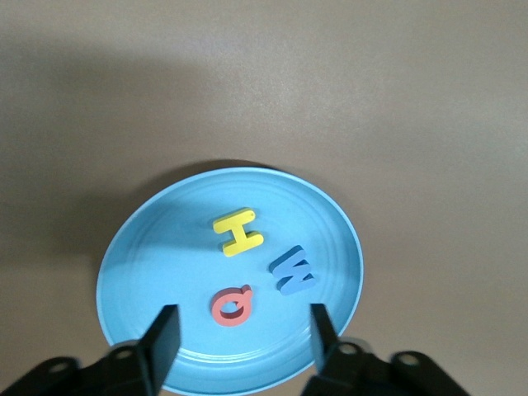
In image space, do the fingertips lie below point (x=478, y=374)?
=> No.
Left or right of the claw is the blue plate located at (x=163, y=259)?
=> It's left for the blue plate located at (x=163, y=259).
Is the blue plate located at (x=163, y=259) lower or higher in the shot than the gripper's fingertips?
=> The blue plate located at (x=163, y=259) is higher in the shot.
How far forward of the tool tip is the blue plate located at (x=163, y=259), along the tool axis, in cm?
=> Looks like 7.6 cm.
